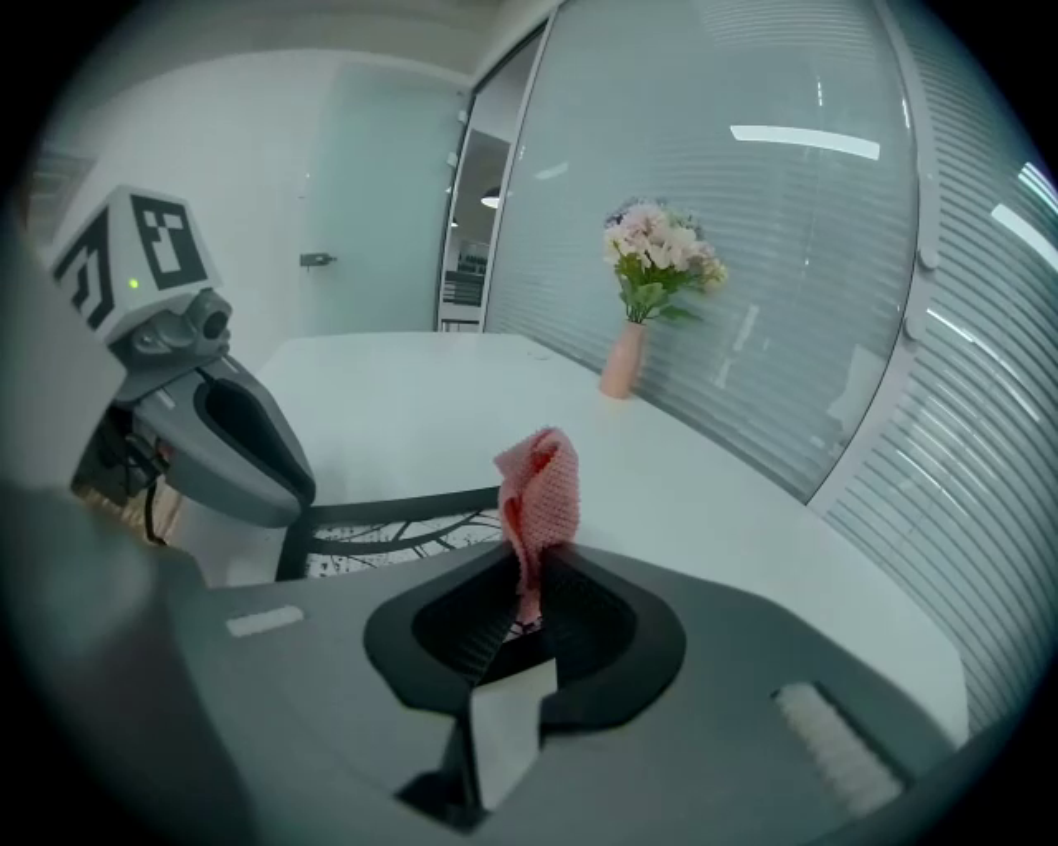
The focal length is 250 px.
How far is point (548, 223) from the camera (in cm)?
59.8
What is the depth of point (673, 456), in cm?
28.1
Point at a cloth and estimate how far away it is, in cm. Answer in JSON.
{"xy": [543, 476], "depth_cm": 10.4}
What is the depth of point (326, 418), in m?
0.22
